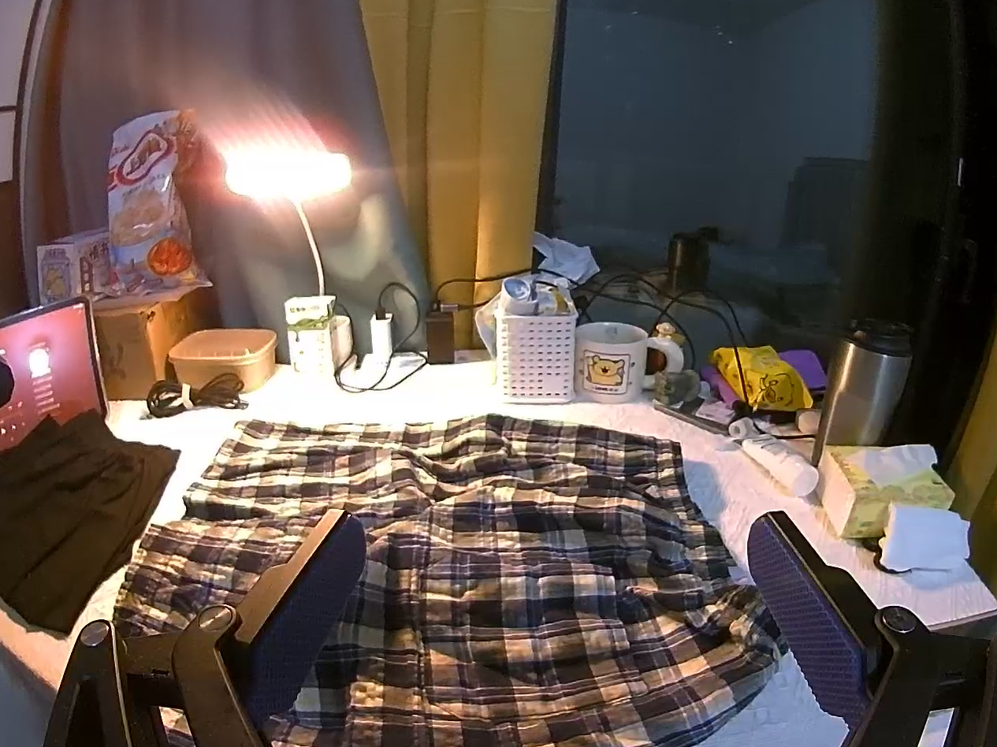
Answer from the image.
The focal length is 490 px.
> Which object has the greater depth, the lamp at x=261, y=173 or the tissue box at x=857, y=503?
The lamp
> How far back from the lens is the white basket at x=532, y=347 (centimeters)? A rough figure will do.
58 centimeters
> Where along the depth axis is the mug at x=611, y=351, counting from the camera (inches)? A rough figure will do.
23 inches
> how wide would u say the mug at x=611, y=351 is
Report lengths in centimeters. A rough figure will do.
9 centimeters
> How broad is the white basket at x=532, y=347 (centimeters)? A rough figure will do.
9 centimeters
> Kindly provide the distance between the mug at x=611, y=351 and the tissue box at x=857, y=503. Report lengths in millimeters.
341 millimeters
